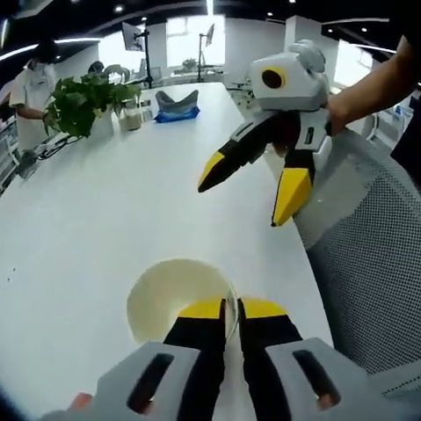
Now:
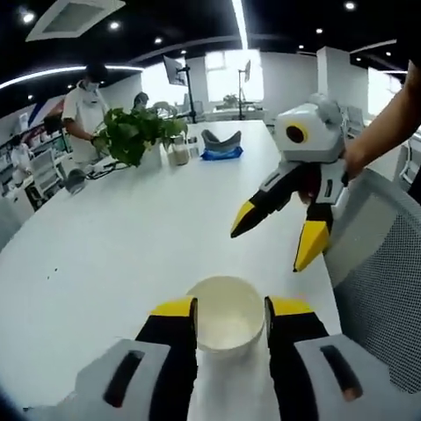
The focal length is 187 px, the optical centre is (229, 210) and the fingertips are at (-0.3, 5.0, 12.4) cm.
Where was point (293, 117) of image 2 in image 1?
[269, 62]
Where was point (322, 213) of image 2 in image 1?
[302, 160]
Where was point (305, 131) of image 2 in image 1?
[284, 76]
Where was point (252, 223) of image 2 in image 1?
[222, 176]
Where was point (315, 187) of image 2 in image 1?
[292, 137]
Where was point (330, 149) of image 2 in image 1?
[311, 97]
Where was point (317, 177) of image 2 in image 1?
[296, 127]
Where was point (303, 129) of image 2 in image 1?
[282, 74]
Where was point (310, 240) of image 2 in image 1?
[291, 188]
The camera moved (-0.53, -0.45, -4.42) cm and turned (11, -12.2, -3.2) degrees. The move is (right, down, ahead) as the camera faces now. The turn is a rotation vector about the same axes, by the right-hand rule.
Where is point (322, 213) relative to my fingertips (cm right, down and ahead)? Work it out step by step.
Same point in image 1: (302, 160)
Lens distortion: too large to triangulate
Estimated depth ≈ 16.2 cm
Right of the camera ≈ 8.8 cm
Down from the camera ≈ 0.2 cm
From the fingertips = (right, down, depth) - fingertips = (8.8, 0.2, 16.2) - (-0.3, 5.0, 12.4) = (9.1, -4.8, 3.8) cm
Between the fingers? no
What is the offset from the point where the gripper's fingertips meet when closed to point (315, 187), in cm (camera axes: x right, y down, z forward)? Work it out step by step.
Same point in image 1: (292, 137)
Lens distortion: too large to triangulate
Estimated depth ≈ 23.0 cm
Right of the camera ≈ 11.5 cm
Down from the camera ≈ -3.1 cm
From the fingertips = (right, down, depth) - fingertips = (11.5, -3.1, 23.0) - (-0.3, 5.0, 12.4) = (11.8, -8.1, 10.6) cm
Between the fingers? no
